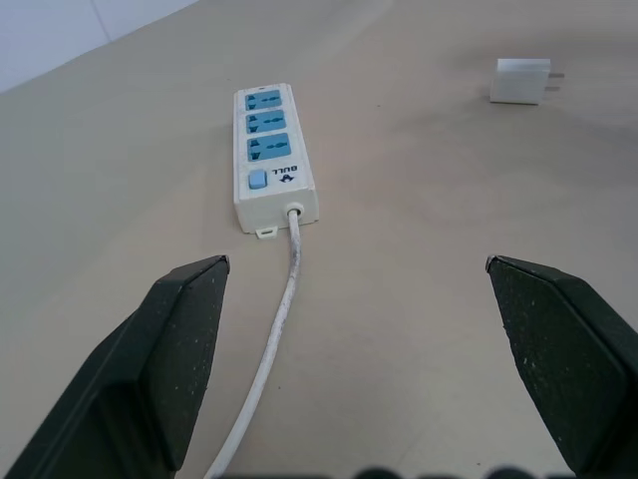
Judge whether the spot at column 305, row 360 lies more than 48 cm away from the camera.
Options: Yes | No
No
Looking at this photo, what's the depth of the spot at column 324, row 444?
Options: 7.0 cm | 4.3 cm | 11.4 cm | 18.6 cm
18.6 cm
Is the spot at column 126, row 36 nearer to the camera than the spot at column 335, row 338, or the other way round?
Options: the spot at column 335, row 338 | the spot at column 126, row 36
the spot at column 335, row 338
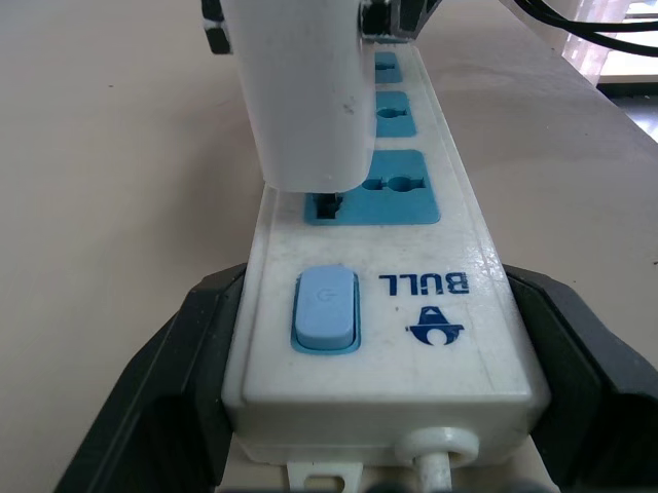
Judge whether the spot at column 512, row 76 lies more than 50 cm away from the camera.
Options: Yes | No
No
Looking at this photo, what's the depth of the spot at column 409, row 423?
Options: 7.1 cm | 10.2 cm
7.1 cm
